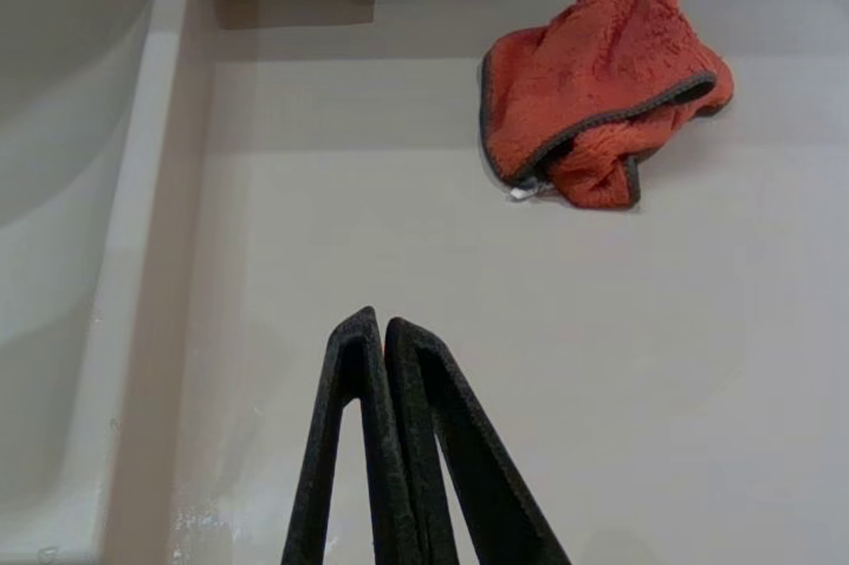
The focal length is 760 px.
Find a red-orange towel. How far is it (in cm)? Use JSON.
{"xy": [606, 77], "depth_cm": 33.6}
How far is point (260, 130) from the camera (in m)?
0.374
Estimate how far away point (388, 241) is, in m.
0.331
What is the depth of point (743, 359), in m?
0.291
